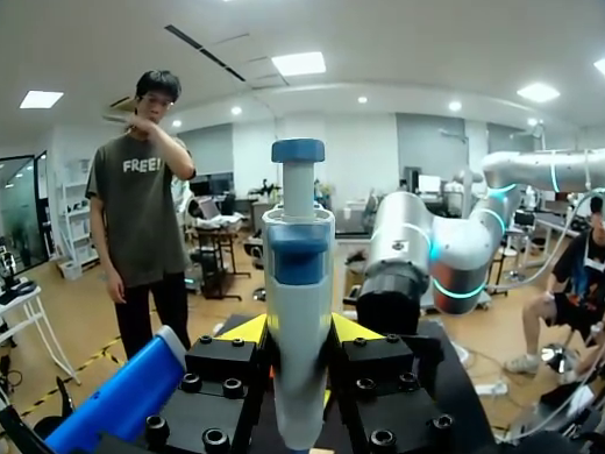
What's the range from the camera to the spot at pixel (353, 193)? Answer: That's 5144 millimetres.
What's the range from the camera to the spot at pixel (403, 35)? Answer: That's 1762 millimetres.
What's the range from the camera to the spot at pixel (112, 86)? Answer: That's 2055 millimetres.
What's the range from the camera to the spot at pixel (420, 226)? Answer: That's 356 millimetres.
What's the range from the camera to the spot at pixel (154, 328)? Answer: That's 1763 millimetres.
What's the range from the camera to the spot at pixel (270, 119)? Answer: That's 5159 millimetres.
